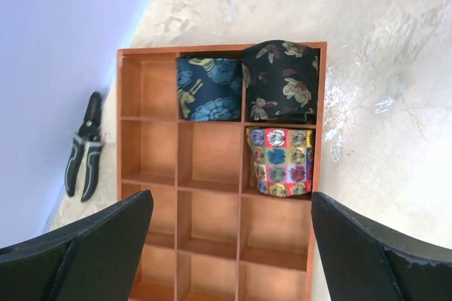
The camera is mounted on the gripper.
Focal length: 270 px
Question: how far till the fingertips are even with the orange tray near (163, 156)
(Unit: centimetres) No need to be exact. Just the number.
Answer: 18

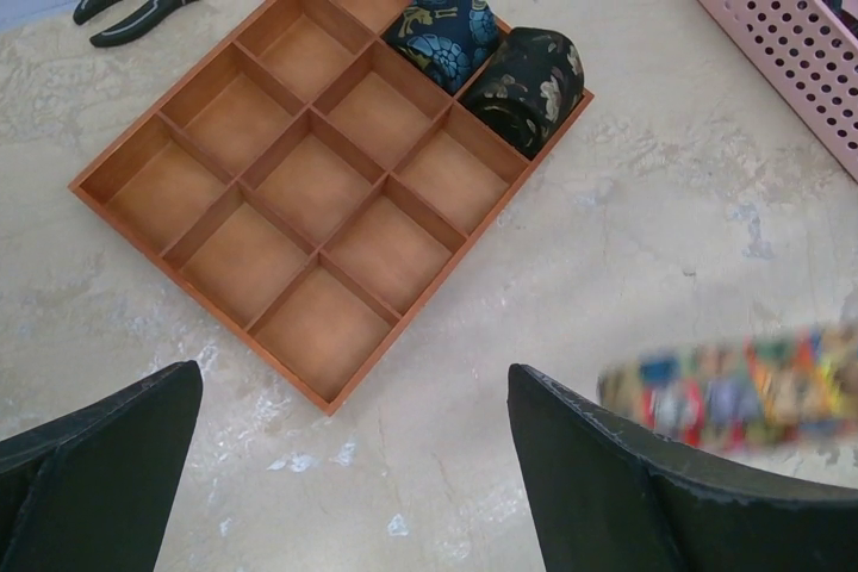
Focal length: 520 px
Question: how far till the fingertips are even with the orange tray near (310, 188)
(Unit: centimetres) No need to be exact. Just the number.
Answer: 28

